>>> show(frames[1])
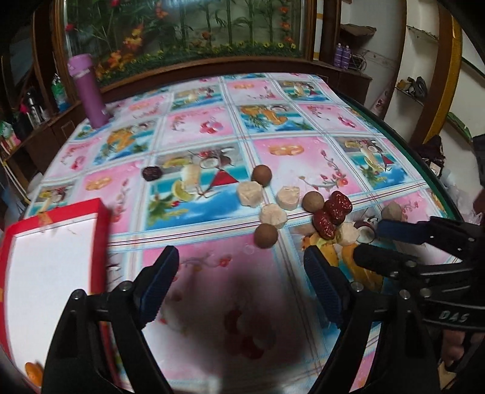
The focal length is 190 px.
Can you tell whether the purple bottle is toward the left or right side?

left

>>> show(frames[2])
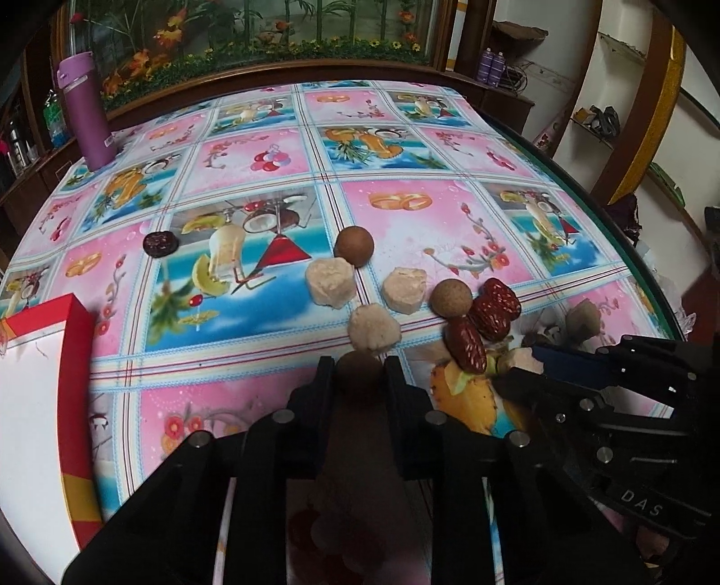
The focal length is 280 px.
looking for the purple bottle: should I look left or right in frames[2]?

right

